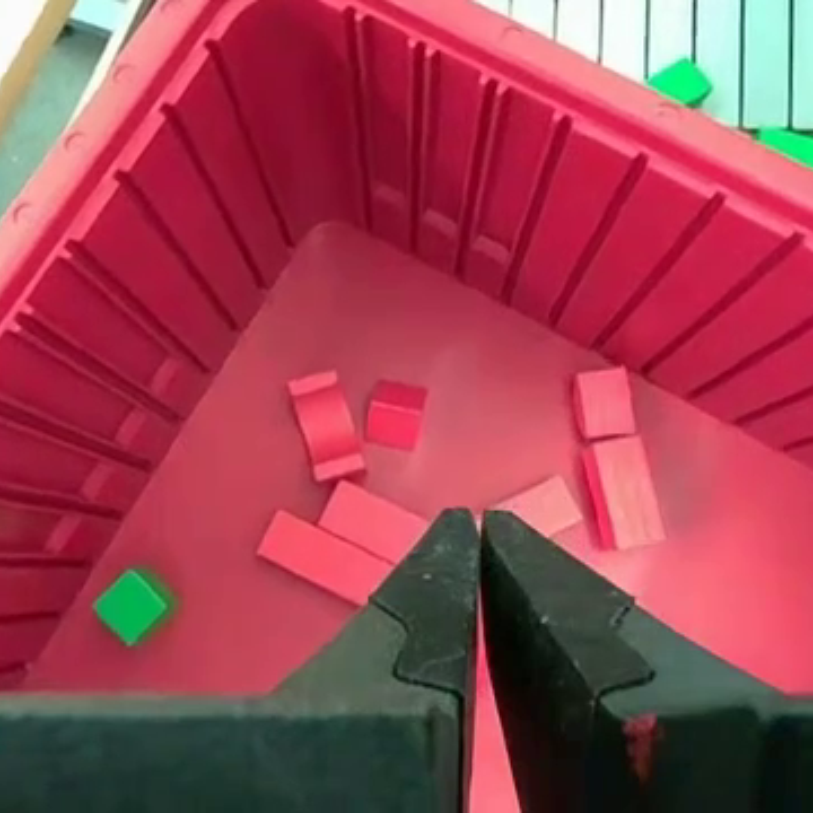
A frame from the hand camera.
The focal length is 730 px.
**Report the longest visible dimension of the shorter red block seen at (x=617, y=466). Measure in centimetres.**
6.2 centimetres.

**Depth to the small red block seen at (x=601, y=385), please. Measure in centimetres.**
43.0 centimetres.

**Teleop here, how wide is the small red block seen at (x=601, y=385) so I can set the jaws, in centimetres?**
3.4 centimetres.

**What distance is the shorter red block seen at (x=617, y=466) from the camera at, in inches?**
16.8 inches.

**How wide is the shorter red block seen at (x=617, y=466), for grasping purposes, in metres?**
0.035 metres.

